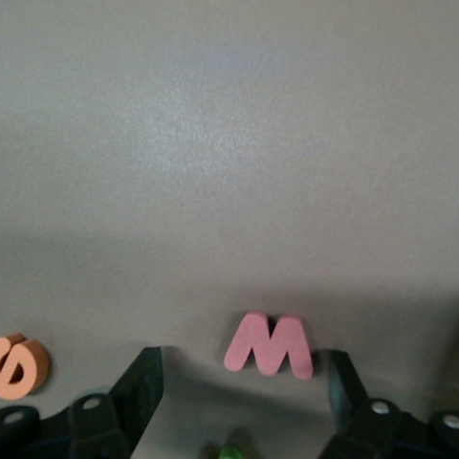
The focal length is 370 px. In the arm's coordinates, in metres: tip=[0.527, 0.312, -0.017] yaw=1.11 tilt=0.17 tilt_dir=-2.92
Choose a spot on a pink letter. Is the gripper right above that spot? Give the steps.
Pink letter: pixel (287, 339)
Spot straight below the gripper: (247, 365)
Gap right in the picture ≈ 0.019 m
Gap up in the picture ≈ 0.016 m
Picture right, in the arm's axes = (cos(yaw), sin(yaw)) = (cos(1.11), sin(1.11)) = (0.445, 0.896)
Picture up, in the arm's axes = (-sin(yaw), cos(yaw)) = (-0.896, 0.445)
Move = gap right * picture right + gap up * picture up = 0.019 * (0.445, 0.896) + 0.016 * (-0.896, 0.445) = (-0.006, 0.024) m
Goal = tip + move = (0.527, 0.312) + (-0.006, 0.024) = (0.521, 0.336) m
Length of the move = sqrt((-0.006)^2 + 0.024^2) = 0.025 m
Lined up (within 0.02 m)? 0.025 >= 0.02, so no
